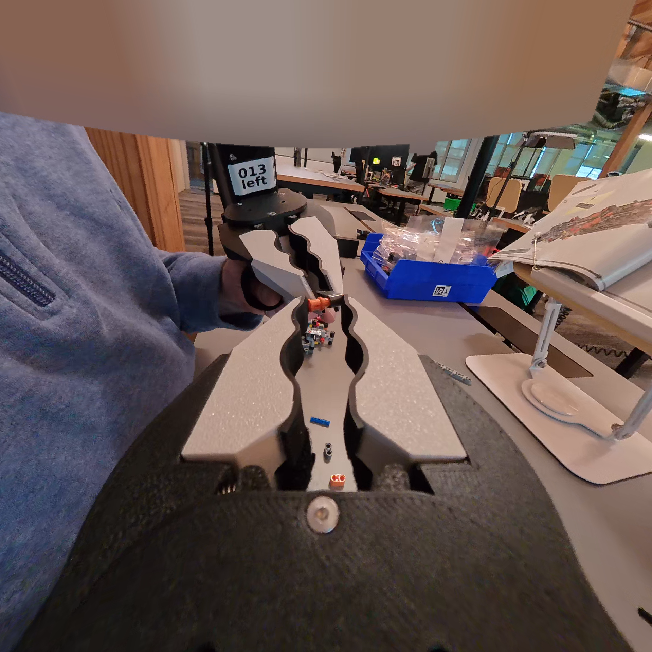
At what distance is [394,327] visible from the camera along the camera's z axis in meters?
0.545

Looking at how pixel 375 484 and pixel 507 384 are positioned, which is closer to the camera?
pixel 375 484

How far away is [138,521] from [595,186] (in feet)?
2.171

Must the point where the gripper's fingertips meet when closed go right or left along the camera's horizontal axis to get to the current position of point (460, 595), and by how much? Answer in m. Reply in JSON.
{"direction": "right", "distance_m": 0.020}

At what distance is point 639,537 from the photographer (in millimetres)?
269

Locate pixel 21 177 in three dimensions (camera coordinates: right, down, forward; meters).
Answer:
(-0.198, -0.097, 0.178)

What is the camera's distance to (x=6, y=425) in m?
0.131

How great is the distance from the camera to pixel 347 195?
202.3cm

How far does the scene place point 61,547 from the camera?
0.151m

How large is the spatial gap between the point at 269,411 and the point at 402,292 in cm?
61.0

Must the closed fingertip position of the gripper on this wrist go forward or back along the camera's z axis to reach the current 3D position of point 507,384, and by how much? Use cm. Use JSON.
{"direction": "forward", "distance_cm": 28.3}

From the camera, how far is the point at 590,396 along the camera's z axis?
0.445 metres

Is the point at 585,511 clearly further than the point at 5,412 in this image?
Yes

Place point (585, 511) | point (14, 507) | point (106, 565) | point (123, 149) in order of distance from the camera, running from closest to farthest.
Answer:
1. point (106, 565)
2. point (14, 507)
3. point (585, 511)
4. point (123, 149)

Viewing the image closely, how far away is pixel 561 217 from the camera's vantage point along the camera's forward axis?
1.464 ft

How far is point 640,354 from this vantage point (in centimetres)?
158.2

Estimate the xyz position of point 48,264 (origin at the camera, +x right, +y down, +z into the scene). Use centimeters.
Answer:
(-18.1, -4.0, 17.8)

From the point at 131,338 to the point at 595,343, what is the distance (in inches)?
123.94

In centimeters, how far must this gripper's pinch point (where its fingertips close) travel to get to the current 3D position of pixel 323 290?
2.3

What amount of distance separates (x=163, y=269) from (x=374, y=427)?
1.026ft

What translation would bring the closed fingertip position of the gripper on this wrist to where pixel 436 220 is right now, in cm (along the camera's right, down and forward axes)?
(23.0, -20.6, 41.8)

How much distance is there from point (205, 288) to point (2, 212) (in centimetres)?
16.7

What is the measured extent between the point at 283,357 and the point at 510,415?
0.416 metres

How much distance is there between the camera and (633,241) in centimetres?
31.2

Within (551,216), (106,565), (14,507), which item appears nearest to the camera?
(106,565)

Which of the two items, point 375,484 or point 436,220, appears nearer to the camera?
point 375,484

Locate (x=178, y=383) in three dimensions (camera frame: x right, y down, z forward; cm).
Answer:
(-15.6, 6.1, 29.0)
